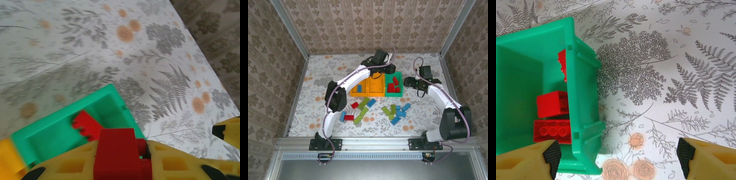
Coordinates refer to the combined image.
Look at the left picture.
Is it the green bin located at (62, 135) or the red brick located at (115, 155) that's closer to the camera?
The red brick is the nearer one.
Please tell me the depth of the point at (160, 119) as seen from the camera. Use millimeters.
Maybe 316 mm.
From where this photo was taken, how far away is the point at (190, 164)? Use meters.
Approximately 0.064 m.
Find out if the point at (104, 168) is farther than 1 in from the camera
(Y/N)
Y
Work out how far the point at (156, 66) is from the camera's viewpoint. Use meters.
Looks like 0.353 m.
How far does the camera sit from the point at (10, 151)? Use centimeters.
It's roughly 13.7 cm from the lens.
